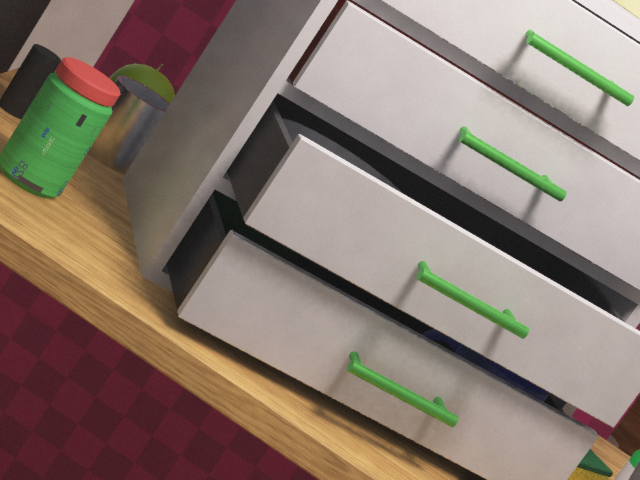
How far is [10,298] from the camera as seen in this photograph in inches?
99.11

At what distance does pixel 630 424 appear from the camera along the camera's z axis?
312.7 centimetres

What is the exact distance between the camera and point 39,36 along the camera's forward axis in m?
4.511

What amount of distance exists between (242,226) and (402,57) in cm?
29.9

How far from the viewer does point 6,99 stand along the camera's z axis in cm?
182.7

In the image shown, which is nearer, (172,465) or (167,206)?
(167,206)

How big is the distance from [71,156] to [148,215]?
0.103 metres

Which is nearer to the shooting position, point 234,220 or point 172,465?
point 234,220

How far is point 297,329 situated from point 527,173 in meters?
0.240

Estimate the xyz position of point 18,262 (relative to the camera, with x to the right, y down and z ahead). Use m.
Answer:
(-0.249, 0.019, 1.546)

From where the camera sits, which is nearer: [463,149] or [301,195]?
[301,195]

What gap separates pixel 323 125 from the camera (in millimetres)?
1768

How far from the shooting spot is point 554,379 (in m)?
1.617

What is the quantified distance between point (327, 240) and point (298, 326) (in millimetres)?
85

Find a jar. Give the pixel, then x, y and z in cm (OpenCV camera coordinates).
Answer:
(58, 128), at (-22.8, -9.7, 162.9)

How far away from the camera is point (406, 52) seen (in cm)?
158.4

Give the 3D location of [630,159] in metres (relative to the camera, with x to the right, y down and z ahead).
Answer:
(0.277, -0.072, 1.668)

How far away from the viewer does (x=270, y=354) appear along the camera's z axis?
157.6 cm
